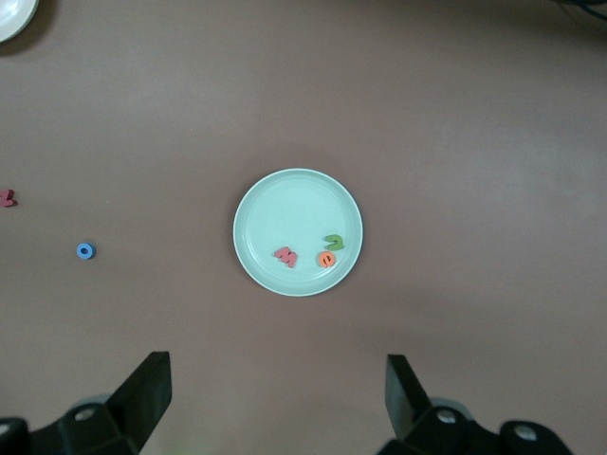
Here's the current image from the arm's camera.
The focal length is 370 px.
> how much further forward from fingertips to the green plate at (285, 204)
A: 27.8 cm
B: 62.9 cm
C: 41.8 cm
C
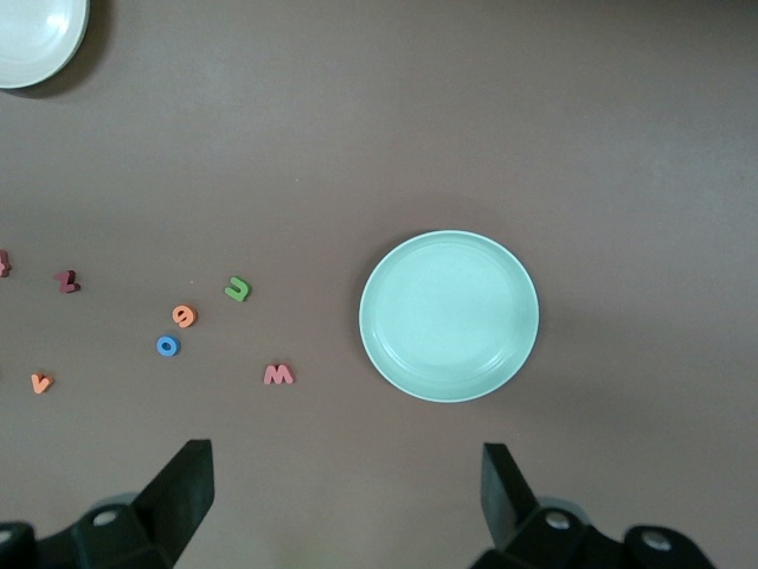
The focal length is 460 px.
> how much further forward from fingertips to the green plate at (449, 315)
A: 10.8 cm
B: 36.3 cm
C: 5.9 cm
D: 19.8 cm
B
